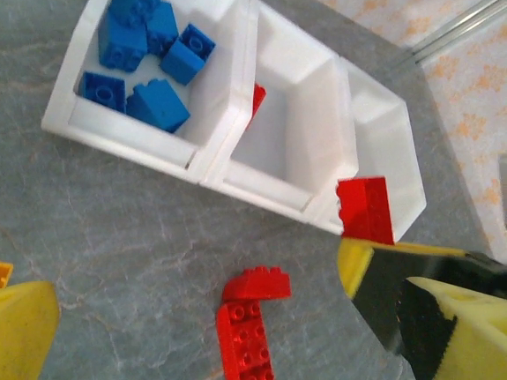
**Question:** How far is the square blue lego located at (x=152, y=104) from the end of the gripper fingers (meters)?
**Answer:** 0.206

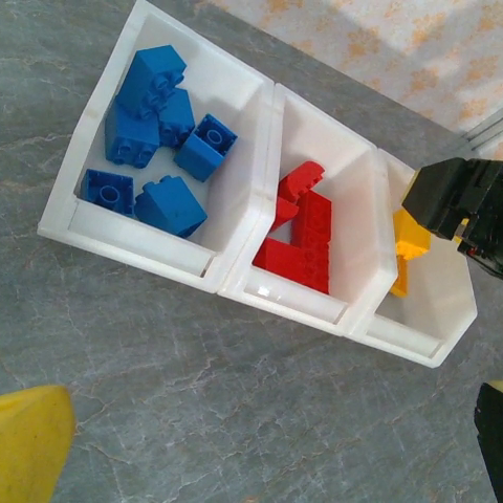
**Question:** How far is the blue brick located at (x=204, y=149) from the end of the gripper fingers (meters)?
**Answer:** 0.261

